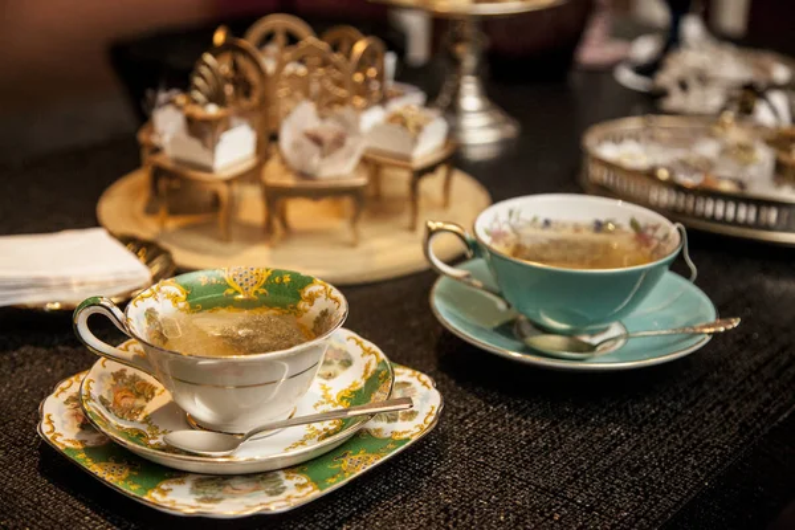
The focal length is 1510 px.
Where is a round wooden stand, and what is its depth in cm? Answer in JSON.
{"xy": [306, 232], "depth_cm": 94.8}
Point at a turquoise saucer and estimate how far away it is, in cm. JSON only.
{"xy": [624, 357], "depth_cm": 74.6}
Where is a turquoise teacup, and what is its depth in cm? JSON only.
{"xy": [557, 282], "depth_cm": 72.8}
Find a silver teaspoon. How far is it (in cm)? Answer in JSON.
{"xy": [235, 440], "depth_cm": 64.3}
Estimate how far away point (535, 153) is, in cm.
115.5
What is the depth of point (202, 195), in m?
0.980
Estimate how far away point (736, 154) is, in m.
0.979
